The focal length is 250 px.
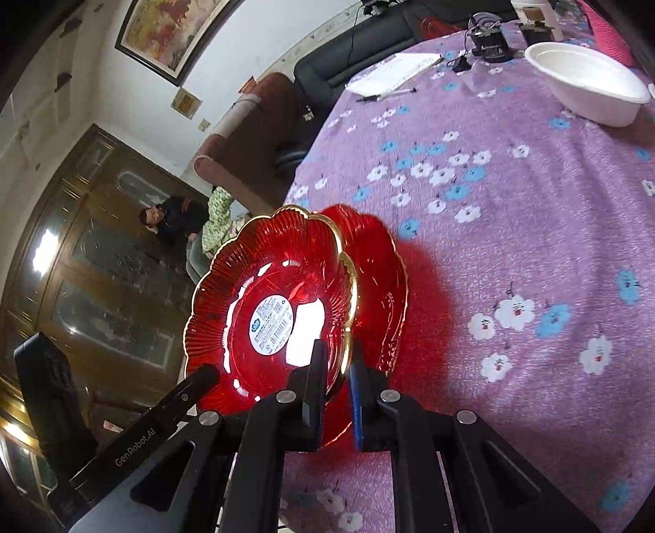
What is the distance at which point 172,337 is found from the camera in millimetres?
2501

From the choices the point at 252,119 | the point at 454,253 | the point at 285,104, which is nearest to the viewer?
the point at 454,253

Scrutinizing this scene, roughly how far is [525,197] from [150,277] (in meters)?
3.153

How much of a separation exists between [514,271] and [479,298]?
0.030 metres

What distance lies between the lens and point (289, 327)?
0.162m

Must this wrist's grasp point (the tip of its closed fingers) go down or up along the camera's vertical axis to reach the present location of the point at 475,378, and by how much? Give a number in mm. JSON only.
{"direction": "down", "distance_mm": 20}

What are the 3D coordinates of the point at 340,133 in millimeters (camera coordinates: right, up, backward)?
(10, 248, -371)

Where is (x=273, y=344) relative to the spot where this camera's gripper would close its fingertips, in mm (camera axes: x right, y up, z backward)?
(-42, -6, -35)

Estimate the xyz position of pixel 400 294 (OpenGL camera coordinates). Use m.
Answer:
(0.036, -0.007, -0.136)

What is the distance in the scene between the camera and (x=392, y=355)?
0.125 metres

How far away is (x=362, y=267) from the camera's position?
0.143 meters

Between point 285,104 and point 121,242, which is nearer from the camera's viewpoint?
point 285,104

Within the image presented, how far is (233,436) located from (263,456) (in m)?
0.018

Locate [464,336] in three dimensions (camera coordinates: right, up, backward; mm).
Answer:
(81, -34, -140)

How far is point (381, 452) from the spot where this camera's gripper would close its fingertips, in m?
0.079

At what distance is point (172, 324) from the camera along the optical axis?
2.511 meters

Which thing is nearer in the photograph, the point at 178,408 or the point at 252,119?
the point at 178,408

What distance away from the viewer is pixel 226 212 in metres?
1.704

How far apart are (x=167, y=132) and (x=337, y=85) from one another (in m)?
2.047

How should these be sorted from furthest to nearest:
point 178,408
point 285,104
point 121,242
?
point 121,242 → point 285,104 → point 178,408

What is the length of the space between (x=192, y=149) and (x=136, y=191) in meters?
0.876

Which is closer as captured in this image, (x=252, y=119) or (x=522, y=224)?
(x=522, y=224)

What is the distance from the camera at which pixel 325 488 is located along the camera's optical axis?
0.137 m

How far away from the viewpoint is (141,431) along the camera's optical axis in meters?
0.081

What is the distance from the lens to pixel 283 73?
1.332 meters

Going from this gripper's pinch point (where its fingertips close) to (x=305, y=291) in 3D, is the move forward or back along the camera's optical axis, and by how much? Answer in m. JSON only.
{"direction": "forward", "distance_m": 0.034}

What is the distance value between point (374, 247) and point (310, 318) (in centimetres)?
5.8
